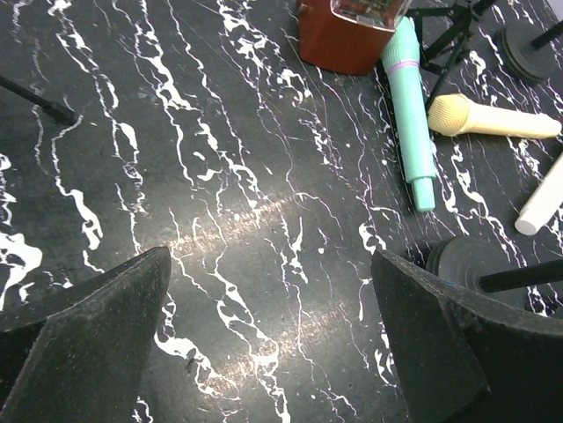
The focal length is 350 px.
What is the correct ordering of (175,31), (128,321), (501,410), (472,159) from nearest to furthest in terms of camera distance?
(501,410) < (128,321) < (175,31) < (472,159)

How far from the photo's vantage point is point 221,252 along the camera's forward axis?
0.311 m

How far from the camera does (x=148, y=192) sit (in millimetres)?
303

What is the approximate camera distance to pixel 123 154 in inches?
11.95

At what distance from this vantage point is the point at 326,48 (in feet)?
1.230

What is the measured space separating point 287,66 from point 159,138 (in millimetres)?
168

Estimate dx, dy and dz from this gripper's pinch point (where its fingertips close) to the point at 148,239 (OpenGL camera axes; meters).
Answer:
(-0.106, -0.003, -0.144)

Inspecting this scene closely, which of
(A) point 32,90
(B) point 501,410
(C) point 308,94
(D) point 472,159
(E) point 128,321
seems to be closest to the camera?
(B) point 501,410

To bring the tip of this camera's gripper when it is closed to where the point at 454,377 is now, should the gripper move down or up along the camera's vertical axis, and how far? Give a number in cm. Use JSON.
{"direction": "down", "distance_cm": 2.2}

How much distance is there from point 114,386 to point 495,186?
0.497 m

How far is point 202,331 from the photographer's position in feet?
0.952

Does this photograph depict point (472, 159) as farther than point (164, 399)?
Yes

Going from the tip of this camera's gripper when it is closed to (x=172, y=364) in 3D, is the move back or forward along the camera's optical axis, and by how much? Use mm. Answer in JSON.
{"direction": "forward", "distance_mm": 127}

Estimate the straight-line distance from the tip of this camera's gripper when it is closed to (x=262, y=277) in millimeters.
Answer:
174

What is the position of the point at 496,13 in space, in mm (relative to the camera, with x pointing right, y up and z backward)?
(357, 323, -549)

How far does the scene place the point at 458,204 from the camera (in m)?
0.421

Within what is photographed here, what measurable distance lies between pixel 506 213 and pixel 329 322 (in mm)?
295

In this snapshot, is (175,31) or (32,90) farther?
(175,31)

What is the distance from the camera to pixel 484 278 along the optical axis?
33.6 centimetres

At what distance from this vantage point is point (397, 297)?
121mm

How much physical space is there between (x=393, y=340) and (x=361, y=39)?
33.7cm

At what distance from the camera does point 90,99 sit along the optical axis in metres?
0.305

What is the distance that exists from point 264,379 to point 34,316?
0.259 m

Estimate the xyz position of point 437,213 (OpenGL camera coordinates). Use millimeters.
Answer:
(193, 1, -406)

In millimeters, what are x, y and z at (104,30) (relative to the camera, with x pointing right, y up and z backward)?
(-163, 175, -325)

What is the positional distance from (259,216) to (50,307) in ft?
0.837

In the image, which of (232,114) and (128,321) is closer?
(128,321)
